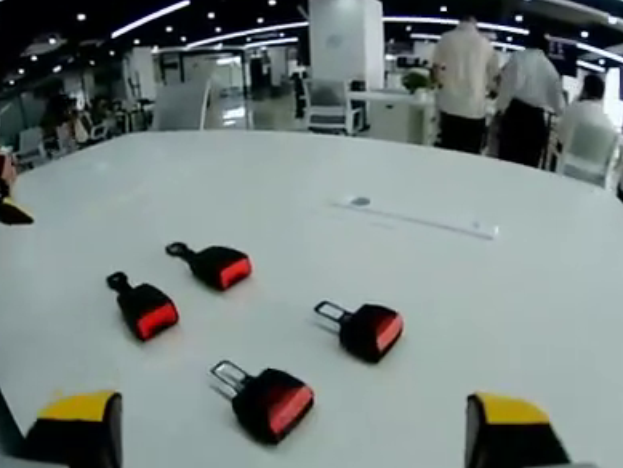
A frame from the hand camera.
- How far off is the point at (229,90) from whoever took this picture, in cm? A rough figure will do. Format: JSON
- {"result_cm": 587}
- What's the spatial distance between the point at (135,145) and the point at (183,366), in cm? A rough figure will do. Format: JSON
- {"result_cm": 138}
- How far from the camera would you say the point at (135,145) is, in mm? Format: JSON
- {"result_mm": 1351}
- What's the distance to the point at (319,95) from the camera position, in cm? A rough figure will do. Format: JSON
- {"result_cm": 312}
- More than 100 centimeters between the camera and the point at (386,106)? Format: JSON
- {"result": true}
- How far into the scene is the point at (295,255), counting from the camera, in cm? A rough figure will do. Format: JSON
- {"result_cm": 45}
